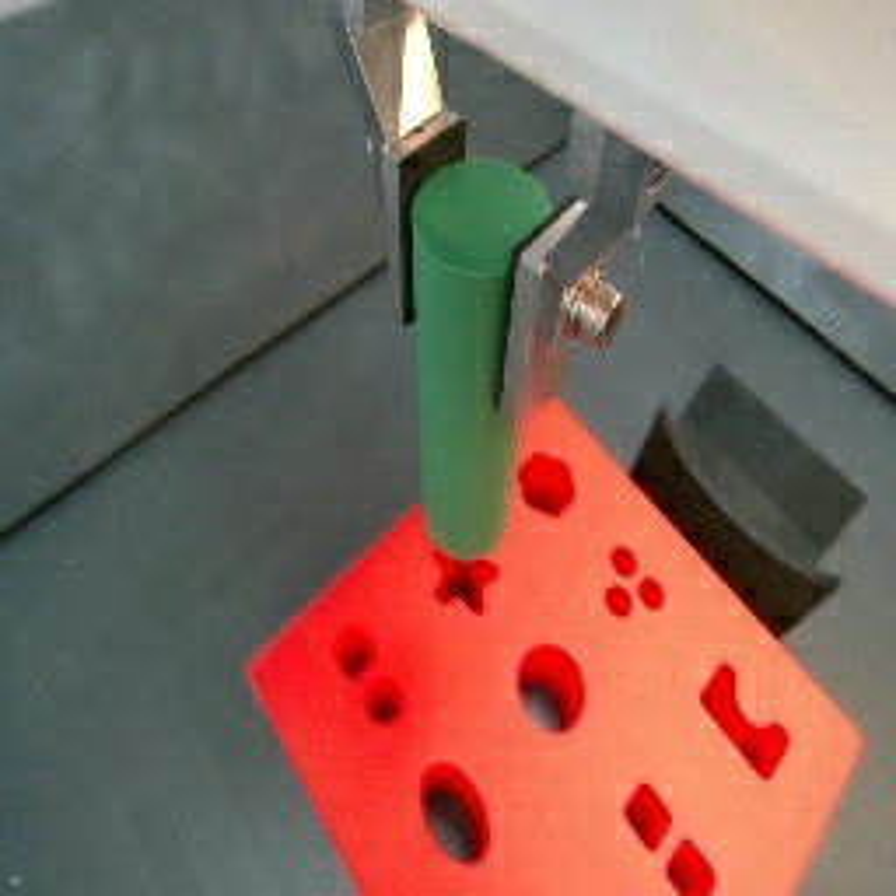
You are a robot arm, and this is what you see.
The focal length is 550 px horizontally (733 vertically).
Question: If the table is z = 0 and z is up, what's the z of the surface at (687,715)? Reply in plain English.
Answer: Its height is 5.1 centimetres.

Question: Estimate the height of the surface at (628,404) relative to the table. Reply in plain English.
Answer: Its height is 0.0 centimetres.

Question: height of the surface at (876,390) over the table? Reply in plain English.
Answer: It's 0.0 centimetres up.

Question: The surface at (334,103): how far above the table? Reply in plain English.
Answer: It's 8.6 centimetres up.

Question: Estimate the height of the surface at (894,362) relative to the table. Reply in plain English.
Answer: Its height is 1.7 centimetres.

